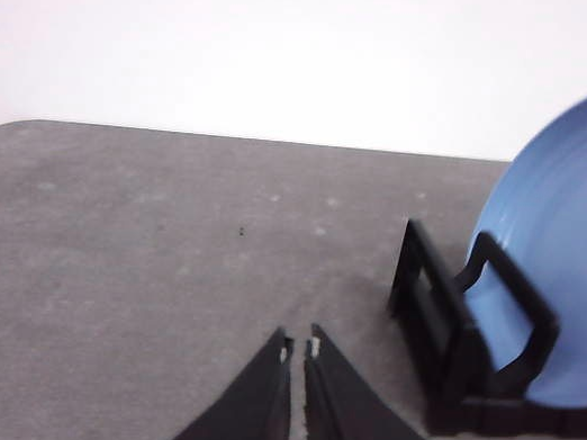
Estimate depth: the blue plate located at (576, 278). approx. 327 millimeters
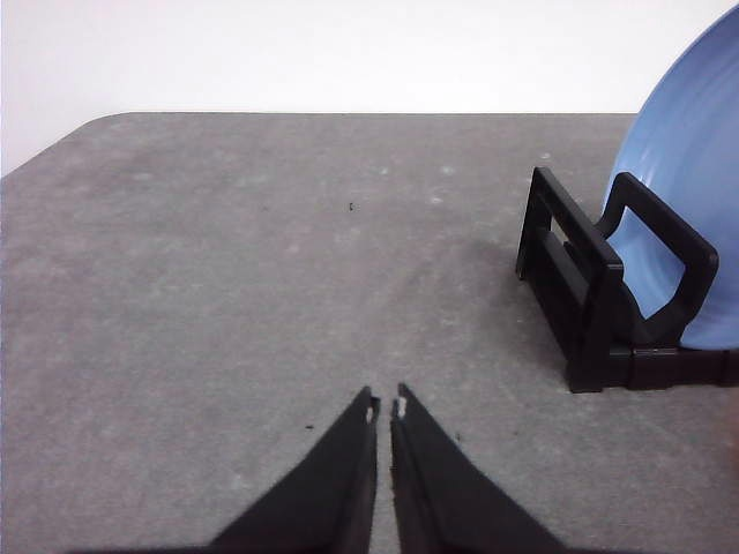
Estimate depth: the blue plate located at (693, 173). approx. 331 millimeters
